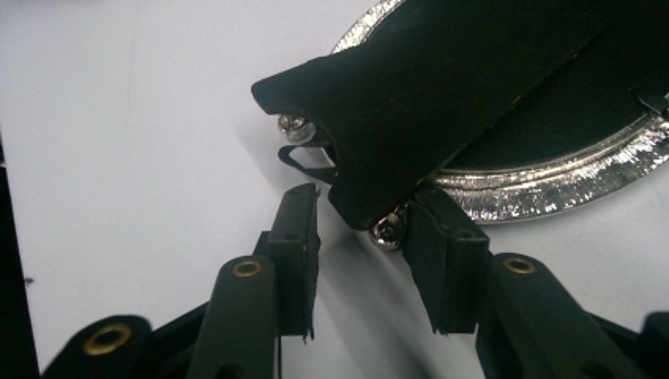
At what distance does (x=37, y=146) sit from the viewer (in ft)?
0.516

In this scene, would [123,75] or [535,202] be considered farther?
[123,75]

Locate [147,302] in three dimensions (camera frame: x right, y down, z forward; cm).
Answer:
(-6.3, 3.8, 11.5)

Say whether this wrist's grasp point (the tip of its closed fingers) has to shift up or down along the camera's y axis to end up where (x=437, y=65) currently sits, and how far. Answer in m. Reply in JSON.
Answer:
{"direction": "up", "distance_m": 0.053}

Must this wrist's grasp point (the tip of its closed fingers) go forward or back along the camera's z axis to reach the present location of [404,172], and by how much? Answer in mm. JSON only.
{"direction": "back", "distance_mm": 20}

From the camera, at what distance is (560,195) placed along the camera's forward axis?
10.9 centimetres

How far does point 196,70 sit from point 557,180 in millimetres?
161

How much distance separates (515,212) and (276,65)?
120 mm

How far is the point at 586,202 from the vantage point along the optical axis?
0.108m

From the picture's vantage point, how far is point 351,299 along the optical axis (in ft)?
0.352

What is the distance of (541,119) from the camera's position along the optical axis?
11.8 cm

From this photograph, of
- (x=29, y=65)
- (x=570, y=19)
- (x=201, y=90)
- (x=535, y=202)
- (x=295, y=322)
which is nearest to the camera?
(x=295, y=322)

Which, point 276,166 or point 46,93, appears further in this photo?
point 46,93

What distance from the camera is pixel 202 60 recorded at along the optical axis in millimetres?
170

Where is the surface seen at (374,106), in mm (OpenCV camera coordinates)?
(12, -25, 105)

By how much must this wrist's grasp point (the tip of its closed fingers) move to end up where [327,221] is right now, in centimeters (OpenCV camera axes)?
(-1.1, 0.5, 0.8)

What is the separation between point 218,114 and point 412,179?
0.324 feet

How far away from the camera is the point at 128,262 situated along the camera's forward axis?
0.123 metres

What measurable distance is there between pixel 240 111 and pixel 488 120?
100mm

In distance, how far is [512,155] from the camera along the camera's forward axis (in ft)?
0.373

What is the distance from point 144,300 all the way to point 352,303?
0.231 feet

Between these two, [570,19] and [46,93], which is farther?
[46,93]

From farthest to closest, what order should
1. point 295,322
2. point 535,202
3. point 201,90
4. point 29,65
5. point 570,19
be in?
point 29,65, point 201,90, point 570,19, point 535,202, point 295,322

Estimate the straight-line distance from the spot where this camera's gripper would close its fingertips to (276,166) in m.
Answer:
0.041

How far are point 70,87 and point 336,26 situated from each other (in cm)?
13.9

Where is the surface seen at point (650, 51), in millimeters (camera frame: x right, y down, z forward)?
(114, -49, 122)

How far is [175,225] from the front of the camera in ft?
0.420
